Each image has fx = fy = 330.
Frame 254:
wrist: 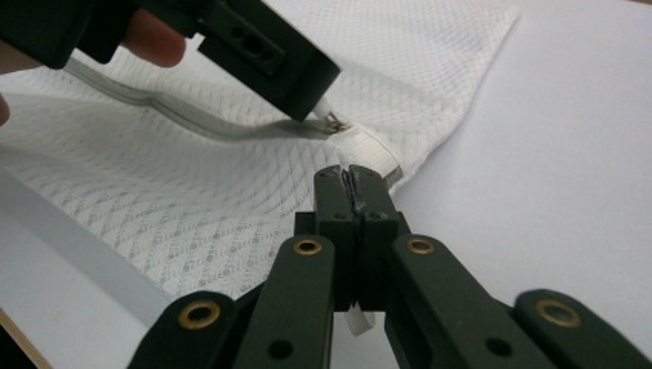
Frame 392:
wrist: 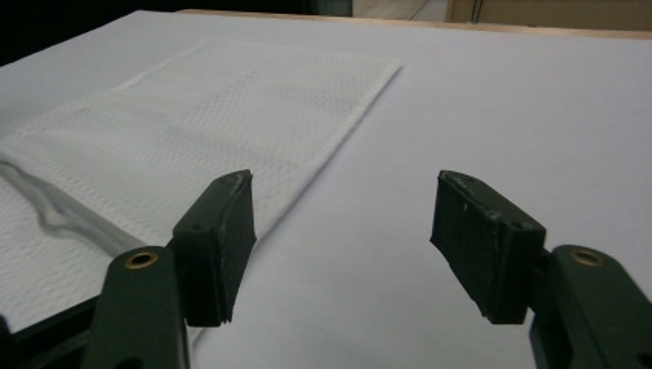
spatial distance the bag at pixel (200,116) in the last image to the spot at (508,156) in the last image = 28.2 centimetres.
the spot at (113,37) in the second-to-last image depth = 10.7 centimetres.
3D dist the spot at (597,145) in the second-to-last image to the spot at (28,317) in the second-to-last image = 30.4 centimetres.
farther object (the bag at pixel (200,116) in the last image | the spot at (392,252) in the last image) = The bag at pixel (200,116) in the last image.
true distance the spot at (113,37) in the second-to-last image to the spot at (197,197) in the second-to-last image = 8.6 centimetres.
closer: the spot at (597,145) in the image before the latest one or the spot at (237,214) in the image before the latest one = The spot at (237,214) in the image before the latest one.
